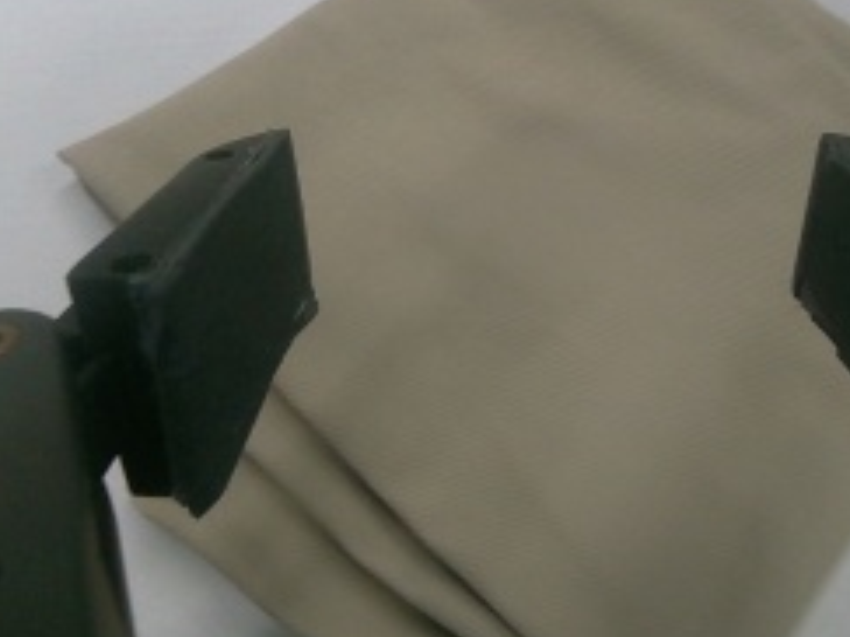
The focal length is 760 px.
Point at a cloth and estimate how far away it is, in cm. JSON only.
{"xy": [582, 292], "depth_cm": 15.9}
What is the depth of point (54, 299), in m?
0.165
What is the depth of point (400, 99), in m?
0.178
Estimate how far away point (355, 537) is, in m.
0.139
